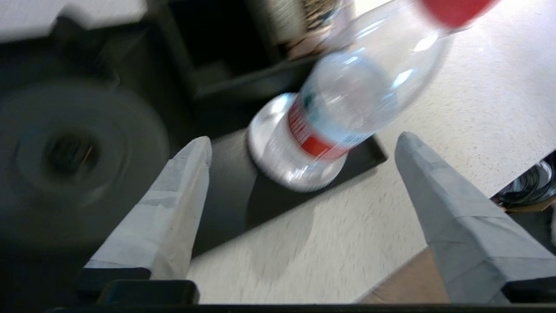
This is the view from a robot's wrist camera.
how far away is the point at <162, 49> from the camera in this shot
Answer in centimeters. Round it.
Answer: 29
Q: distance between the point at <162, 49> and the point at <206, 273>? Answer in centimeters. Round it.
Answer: 22
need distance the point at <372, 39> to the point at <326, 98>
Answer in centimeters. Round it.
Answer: 4
